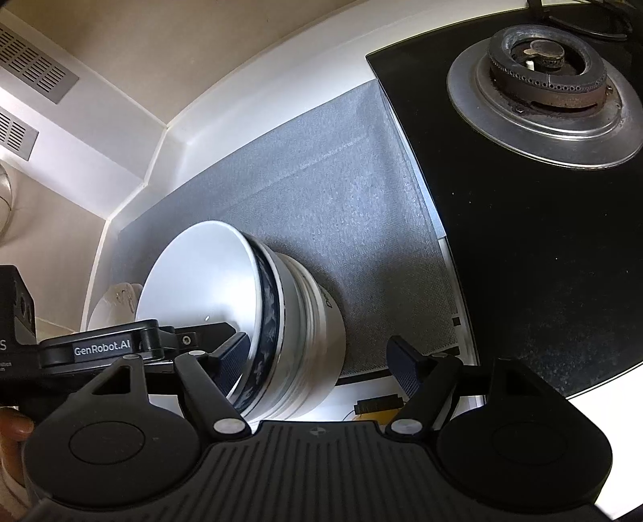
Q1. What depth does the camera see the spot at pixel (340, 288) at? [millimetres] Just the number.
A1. 219

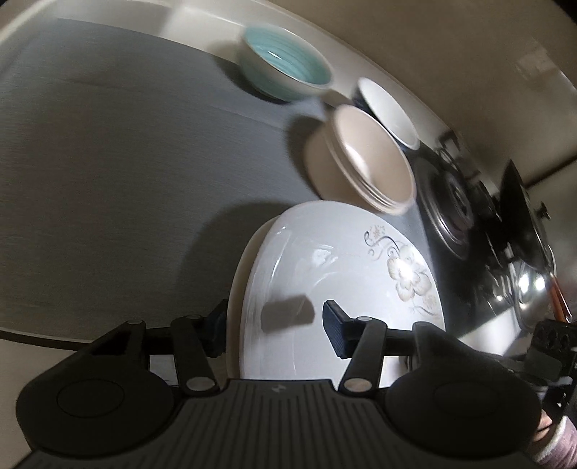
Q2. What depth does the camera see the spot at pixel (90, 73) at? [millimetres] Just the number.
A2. 151

